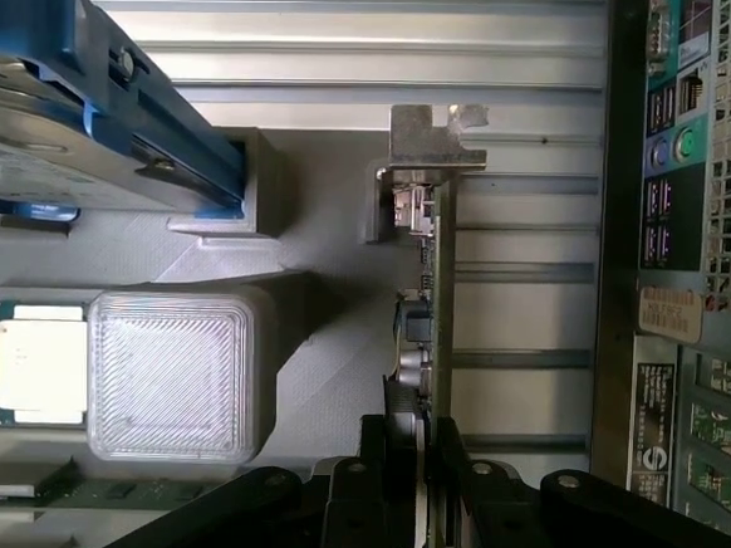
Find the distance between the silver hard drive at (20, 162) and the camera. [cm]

12.4 centimetres

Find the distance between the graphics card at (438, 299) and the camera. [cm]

13.9 centimetres

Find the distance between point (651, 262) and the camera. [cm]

19.1 centimetres

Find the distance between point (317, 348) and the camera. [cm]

21.8 centimetres

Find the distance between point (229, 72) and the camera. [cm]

22.2 centimetres

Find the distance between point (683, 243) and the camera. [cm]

17.2 centimetres

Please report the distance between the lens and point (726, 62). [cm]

15.3 centimetres

